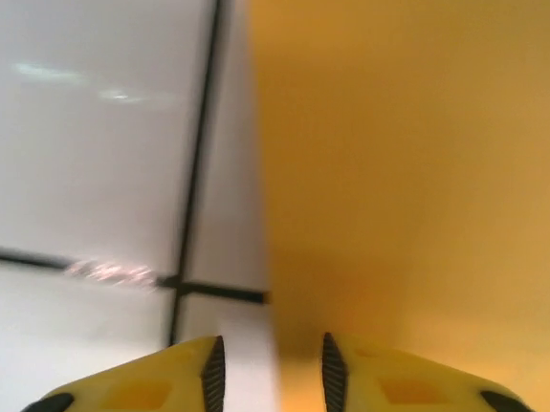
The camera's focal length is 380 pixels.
The distance from the camera to the point at (208, 350) is 3.1 inches.
Going straight from the point at (39, 37) to the point at (269, 336) covers 3.6 inches.
The point at (121, 72) appears at a camera distance of 3.3 inches.
